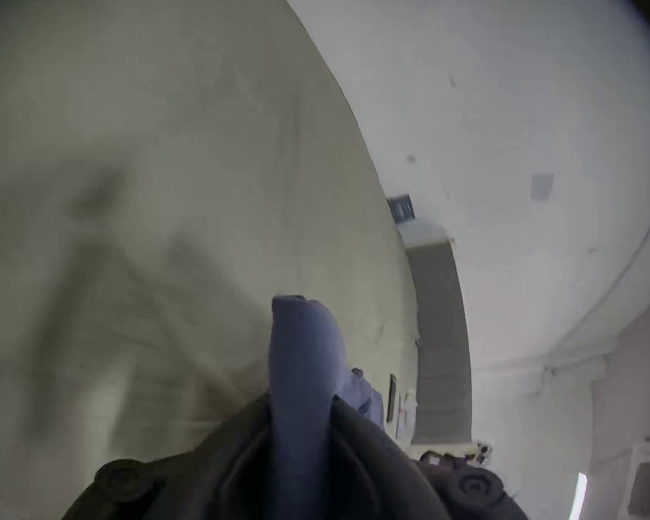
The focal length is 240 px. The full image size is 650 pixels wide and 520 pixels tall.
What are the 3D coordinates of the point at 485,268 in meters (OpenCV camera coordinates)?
(1.303, 0.037, 1.695)

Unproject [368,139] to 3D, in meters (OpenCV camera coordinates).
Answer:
(0.215, -0.572, 1.060)

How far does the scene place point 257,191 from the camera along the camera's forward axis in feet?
0.756

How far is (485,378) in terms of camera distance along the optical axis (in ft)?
14.399

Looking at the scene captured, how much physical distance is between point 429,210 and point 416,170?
0.982 ft

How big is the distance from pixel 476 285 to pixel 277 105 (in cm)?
218.3

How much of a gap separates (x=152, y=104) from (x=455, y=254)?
1.851 meters

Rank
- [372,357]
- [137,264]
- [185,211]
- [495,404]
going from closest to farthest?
[137,264] → [185,211] → [372,357] → [495,404]

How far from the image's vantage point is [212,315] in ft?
0.506

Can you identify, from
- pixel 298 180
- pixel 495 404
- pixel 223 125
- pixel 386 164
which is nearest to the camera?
pixel 223 125

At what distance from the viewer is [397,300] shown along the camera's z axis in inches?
33.92

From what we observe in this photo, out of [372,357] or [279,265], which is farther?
[372,357]

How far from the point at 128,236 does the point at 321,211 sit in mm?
292

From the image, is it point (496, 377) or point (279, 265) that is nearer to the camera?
point (279, 265)

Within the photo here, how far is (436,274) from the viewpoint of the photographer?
1.327m

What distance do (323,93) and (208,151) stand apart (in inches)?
20.99

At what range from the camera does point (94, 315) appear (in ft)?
0.260

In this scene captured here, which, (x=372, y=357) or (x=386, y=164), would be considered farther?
(x=386, y=164)

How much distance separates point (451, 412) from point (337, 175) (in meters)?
1.084

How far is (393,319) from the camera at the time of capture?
0.745 metres

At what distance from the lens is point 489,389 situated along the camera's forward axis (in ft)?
13.826

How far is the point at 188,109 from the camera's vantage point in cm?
15.6

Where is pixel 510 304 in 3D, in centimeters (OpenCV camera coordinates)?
(195.5, 40.2, 203.9)
